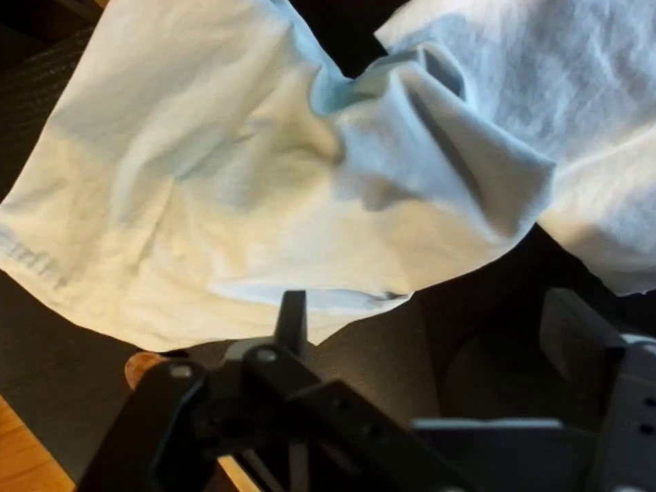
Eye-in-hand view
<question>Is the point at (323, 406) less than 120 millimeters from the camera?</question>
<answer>Yes.</answer>
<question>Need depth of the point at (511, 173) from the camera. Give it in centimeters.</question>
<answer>22.7 centimeters.</answer>
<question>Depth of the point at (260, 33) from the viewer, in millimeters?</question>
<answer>258 millimeters.</answer>
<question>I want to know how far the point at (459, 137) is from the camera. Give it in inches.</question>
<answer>9.3 inches.</answer>
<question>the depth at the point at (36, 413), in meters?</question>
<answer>0.409 meters.</answer>
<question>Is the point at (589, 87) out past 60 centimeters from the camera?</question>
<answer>No.</answer>
